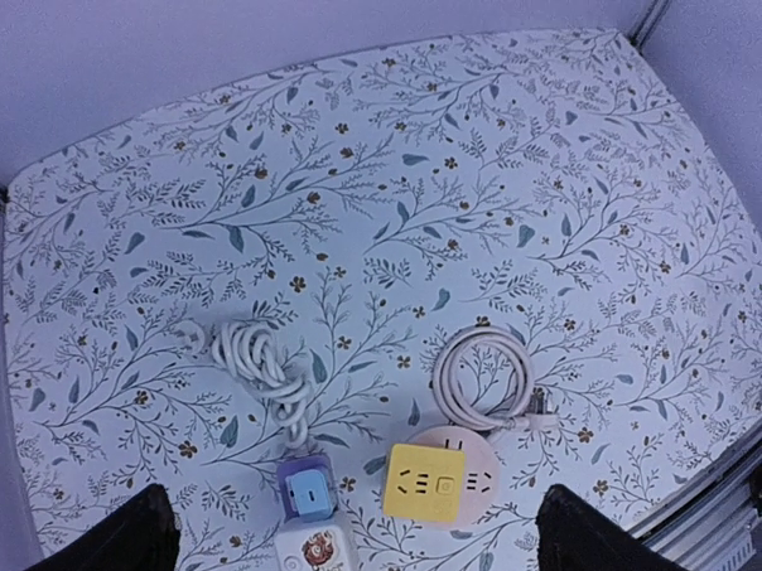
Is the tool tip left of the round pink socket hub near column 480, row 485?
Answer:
Yes.
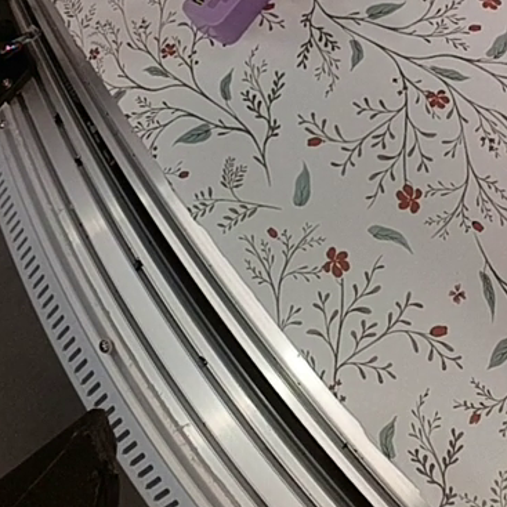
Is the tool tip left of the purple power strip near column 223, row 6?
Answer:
No.
